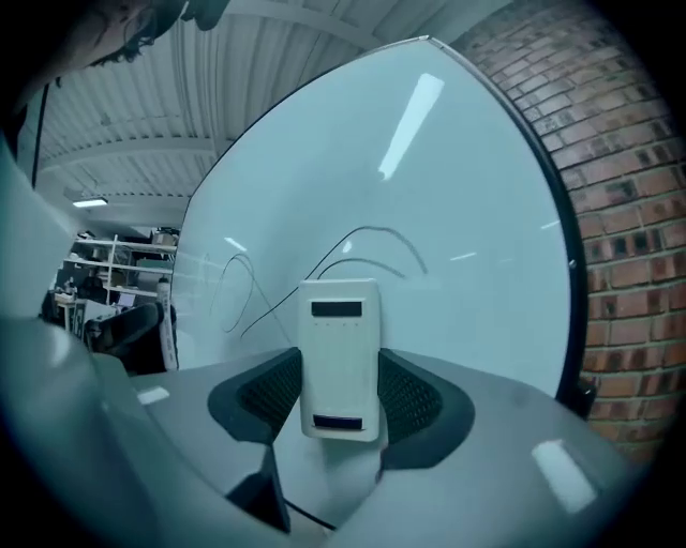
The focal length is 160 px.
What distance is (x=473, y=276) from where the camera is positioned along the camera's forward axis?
90 millimetres

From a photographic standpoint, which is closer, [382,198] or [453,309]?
[453,309]

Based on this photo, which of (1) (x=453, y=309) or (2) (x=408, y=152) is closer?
(1) (x=453, y=309)

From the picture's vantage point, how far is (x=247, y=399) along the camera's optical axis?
0.05 m

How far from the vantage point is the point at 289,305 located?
0.16 metres

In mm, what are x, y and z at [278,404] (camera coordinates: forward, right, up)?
(66, -33, -68)

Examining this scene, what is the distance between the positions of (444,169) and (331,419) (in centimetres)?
20.0

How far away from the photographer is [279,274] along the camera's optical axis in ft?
0.57

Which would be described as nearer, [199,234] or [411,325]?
[411,325]

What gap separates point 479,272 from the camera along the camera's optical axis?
0.09m

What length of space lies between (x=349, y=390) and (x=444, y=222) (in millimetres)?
130

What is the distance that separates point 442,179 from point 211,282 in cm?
40.0

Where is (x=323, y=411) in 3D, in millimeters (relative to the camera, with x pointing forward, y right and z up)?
(86, -13, -91)

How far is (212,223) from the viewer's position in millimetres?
334

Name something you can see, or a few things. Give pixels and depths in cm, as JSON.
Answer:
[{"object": "white eraser", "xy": [339, 360], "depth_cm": 9.2}]

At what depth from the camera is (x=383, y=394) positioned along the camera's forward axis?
80 millimetres

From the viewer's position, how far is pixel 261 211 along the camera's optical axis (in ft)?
0.70

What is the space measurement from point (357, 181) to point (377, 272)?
0.09 m
